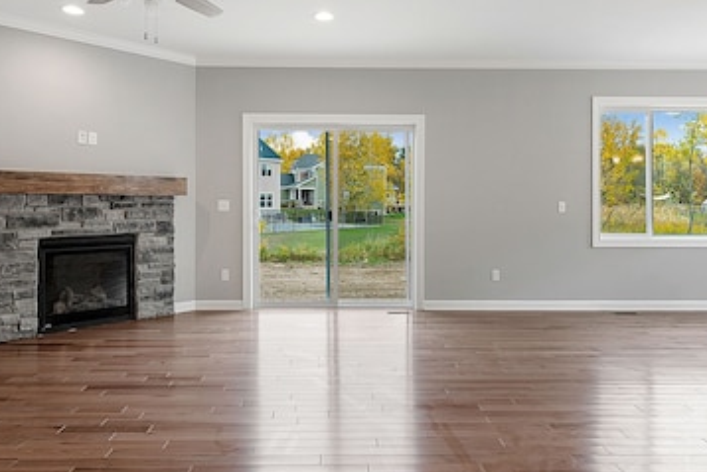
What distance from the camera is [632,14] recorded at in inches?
187

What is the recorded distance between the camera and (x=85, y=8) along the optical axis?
4.68m

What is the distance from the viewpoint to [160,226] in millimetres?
6015

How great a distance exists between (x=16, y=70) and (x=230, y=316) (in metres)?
3.06

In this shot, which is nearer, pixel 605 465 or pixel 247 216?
pixel 605 465

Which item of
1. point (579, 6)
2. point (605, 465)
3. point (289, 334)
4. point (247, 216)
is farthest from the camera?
point (247, 216)

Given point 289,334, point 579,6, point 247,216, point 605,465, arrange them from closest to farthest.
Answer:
point 605,465 < point 579,6 < point 289,334 < point 247,216

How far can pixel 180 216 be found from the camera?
6.22 meters

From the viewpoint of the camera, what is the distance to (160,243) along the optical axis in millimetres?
6025

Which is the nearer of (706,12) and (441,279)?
(706,12)

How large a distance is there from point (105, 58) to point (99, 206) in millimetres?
1470

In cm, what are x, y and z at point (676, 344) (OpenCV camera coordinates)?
(274, 91, 499)

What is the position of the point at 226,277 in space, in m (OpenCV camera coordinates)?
(-1.42, 0.44, 6.44)

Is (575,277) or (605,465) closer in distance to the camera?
(605,465)

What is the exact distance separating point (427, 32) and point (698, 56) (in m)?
3.17

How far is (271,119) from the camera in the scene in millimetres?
6330

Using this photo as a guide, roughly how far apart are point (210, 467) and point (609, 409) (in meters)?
2.28

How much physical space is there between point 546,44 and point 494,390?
11.8 feet

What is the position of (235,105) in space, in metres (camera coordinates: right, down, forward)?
(-1.31, -1.47, 6.31)

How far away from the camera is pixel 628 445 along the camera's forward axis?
2959mm

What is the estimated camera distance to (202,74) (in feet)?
20.6

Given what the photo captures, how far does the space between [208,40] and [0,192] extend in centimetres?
231

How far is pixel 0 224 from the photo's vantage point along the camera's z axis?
494 cm
